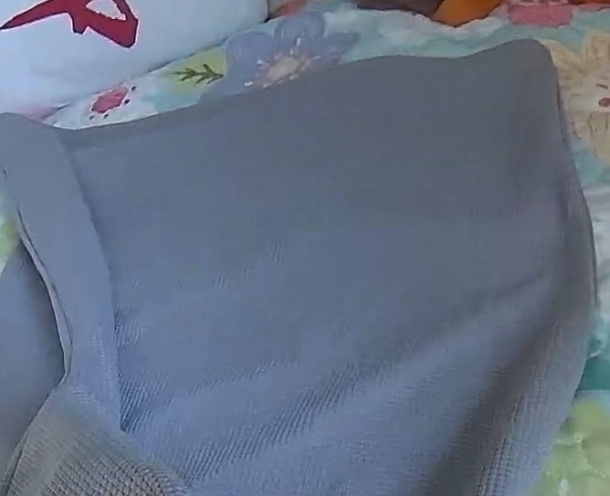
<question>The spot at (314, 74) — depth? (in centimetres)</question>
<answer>53 centimetres</answer>
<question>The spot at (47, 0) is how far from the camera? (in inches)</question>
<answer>25 inches</answer>
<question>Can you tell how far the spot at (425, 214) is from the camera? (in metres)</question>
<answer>0.38 metres</answer>
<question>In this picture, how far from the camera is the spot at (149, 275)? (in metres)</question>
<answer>0.40 metres</answer>
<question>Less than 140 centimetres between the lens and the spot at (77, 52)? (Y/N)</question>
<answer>Y</answer>
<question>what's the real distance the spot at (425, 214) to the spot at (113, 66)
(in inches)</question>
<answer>17 inches</answer>
